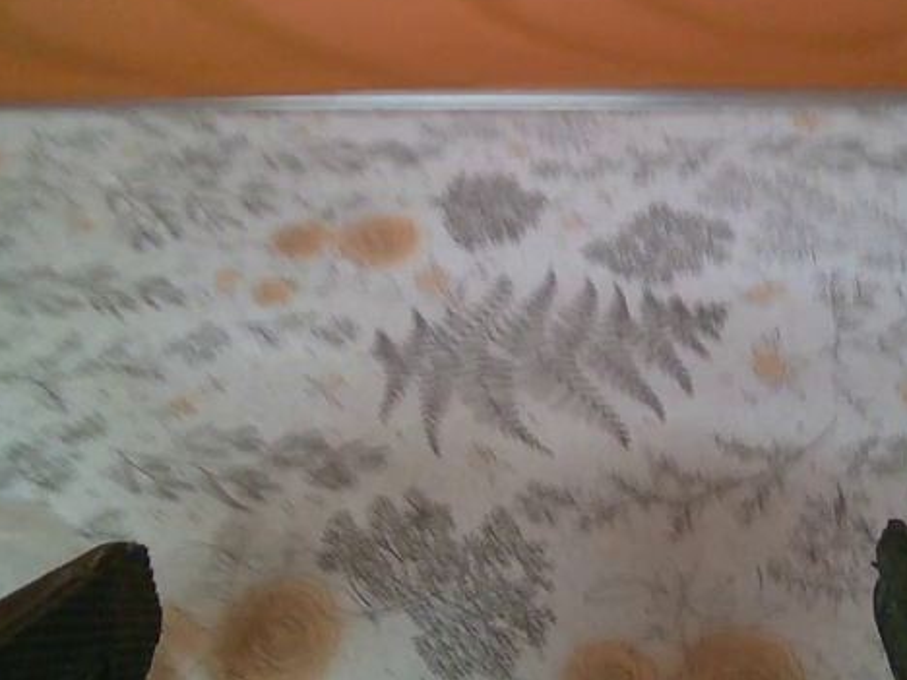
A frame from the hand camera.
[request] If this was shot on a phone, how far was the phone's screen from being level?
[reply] approx. 42°
